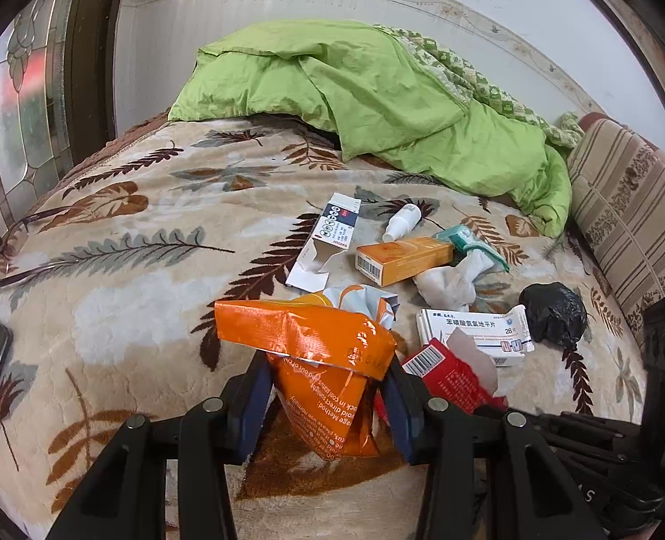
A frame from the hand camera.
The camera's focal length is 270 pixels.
Prompt: Need the closer of the small white bottle at (402, 221) and the green quilt at (371, 89) to the camera.
Response: small white bottle

Prompt: What's the camera depth reading for the open white carton at (327, 235) (metres)? Leave out the unit.
Response: 0.246

Prompt: Say the depth of the leaf-patterned blanket at (128, 306). I need it in metres. Leave out the unit.
Response: 0.172

Prompt: What is the distance between the camera and the crumpled orange foil packet at (314, 345) (metres)? Leave out the unit.
Response: 0.084

Prompt: The point at (512, 356) — depth (metres)? Leave out the unit.
Response: 0.203

Prompt: closer to camera: the orange box at (402, 259) or the point at (425, 364)?
Response: point at (425, 364)

Prompt: whether the point at (339, 236) is farther from the viewer than the point at (320, 416)
Reply YES or NO.
Response: YES

